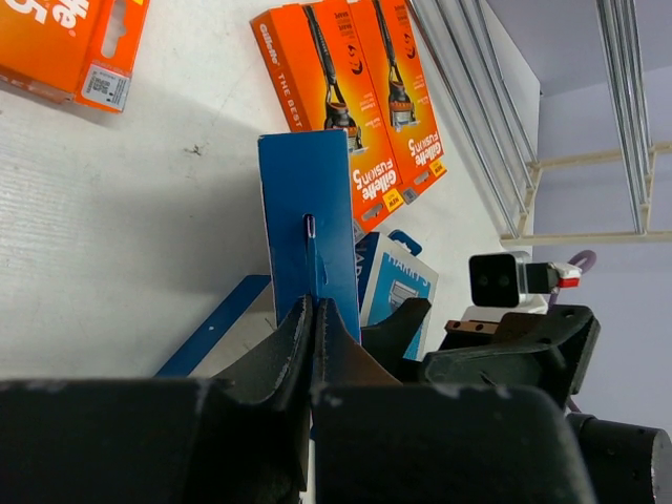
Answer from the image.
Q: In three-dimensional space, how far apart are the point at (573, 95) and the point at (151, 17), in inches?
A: 35
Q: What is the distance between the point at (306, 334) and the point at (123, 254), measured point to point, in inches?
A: 7
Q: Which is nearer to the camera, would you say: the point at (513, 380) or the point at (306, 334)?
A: point at (306, 334)
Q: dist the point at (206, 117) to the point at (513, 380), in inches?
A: 10
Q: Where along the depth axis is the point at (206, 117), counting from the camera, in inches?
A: 11
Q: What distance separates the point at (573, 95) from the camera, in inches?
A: 34
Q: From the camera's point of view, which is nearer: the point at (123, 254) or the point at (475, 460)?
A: point at (475, 460)
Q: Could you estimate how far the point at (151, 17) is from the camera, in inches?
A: 10
